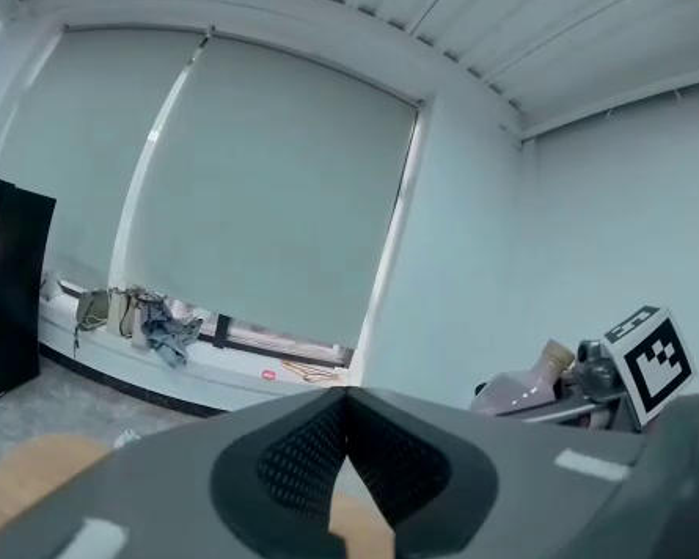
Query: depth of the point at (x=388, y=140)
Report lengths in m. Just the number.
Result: 1.56
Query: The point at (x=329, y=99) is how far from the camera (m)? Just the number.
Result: 1.42
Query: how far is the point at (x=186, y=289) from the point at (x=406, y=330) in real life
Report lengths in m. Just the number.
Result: 1.44
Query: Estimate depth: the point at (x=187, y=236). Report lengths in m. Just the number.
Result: 1.29
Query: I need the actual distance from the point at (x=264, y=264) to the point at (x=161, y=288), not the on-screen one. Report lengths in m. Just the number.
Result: 0.71
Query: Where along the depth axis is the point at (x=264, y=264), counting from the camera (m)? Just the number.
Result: 1.43
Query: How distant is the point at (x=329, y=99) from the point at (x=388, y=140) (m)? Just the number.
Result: 0.52
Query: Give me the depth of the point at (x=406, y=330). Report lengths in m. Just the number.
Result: 1.52
